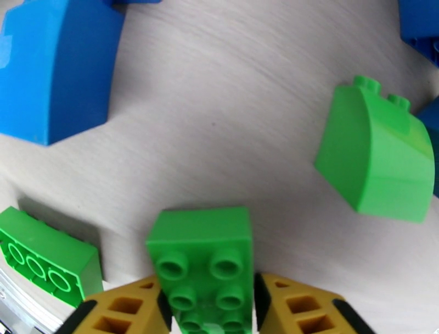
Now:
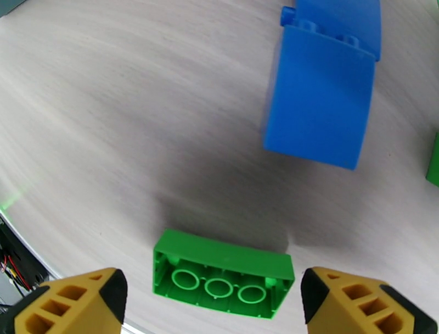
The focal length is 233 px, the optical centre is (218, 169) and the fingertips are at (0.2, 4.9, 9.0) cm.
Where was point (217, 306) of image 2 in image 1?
[44, 286]
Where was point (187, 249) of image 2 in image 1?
[12, 225]
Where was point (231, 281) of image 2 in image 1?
[39, 262]
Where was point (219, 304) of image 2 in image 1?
[46, 285]
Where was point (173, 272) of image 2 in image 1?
[8, 245]
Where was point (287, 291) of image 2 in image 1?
[80, 287]
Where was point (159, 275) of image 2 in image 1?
[4, 246]
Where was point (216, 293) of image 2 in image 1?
[37, 272]
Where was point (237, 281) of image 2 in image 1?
[44, 263]
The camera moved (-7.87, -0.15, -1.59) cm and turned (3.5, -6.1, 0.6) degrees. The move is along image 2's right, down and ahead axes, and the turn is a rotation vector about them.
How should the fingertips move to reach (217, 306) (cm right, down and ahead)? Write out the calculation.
Same point in image 1: (44, 286)
Lens distortion: too large to triangulate
Depth ≈ 9.9 cm
Right of the camera ≈ 0.0 cm
Down from the camera ≈ 6.7 cm
Offset = (right, down, depth) − fingertips = (0.0, 6.7, 9.9) − (0.2, 4.9, 9.0) = (-0.2, 1.8, 0.9) cm
Between the fingers? no
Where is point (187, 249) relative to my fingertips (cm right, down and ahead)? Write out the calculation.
Same point in image 1: (12, 225)
Lens distortion: too large to triangulate
Depth ≈ 9.8 cm
Right of the camera ≈ -1.4 cm
Down from the camera ≈ 3.5 cm
Offset = (right, down, depth) − fingertips = (-1.4, 3.5, 9.8) − (0.2, 4.9, 9.0) = (-1.6, -1.4, 0.8) cm
Between the fingers? maybe
